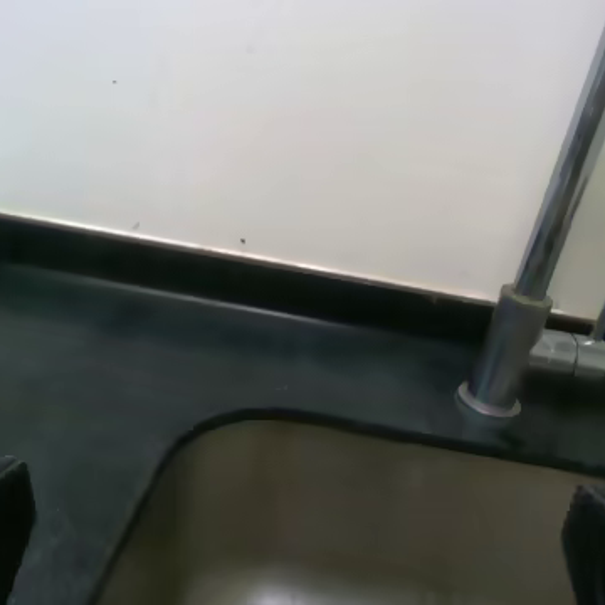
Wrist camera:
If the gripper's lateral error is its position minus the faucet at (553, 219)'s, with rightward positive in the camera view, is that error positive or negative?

Negative

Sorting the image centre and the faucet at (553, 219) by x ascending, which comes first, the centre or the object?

The centre

